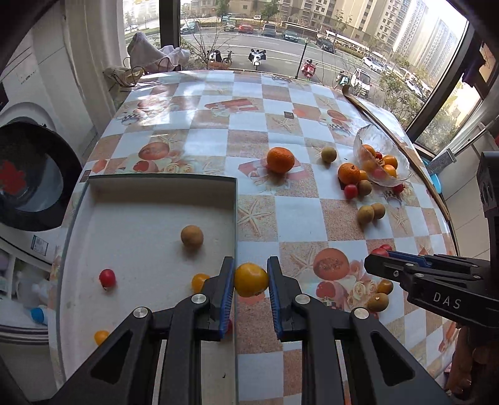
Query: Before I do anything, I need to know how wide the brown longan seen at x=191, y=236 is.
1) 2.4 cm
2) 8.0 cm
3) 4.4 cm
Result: 1) 2.4 cm
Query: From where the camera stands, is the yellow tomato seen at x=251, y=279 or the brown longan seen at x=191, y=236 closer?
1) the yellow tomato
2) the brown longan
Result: 1) the yellow tomato
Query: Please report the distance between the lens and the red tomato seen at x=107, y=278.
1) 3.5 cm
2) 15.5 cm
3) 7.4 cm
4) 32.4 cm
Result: 2) 15.5 cm
